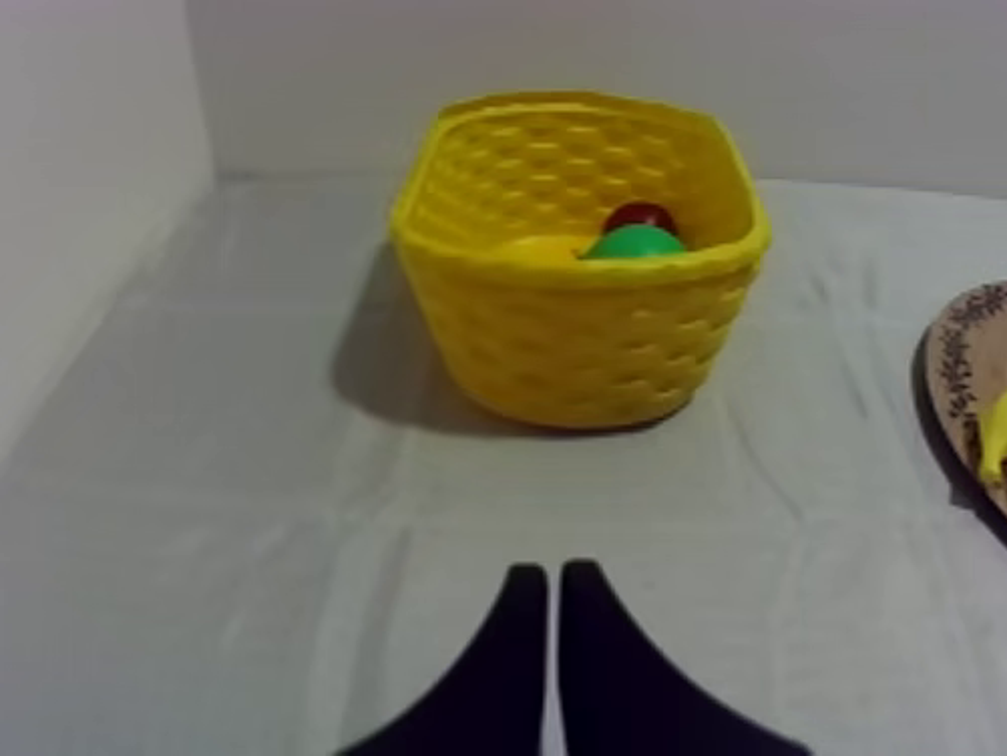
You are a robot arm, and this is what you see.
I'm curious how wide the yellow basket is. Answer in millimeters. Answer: 163
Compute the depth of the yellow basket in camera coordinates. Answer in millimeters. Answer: 349
